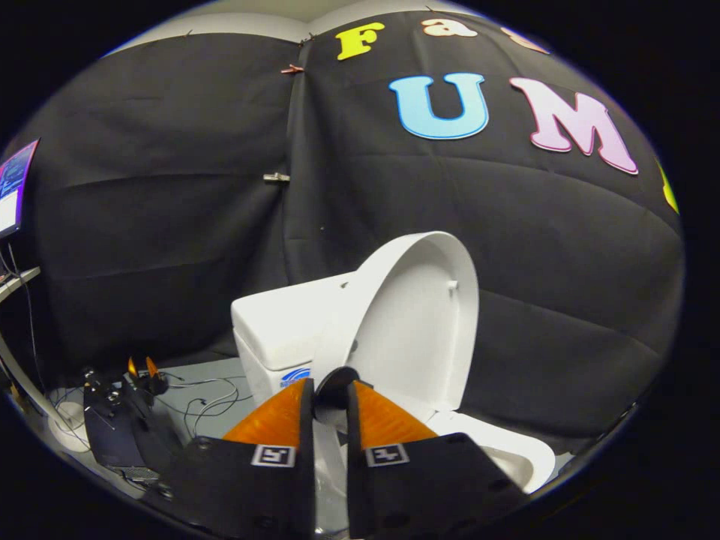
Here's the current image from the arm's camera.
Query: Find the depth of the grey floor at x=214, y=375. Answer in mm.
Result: 832 millimeters
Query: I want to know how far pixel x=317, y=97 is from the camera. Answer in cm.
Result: 85 centimeters
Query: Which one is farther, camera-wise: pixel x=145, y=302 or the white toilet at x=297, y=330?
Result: Pixel x=145, y=302
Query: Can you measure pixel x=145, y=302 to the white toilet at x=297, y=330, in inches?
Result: 34 inches
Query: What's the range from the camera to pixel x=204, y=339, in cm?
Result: 86 centimeters
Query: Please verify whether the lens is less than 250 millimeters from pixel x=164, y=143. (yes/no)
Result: No
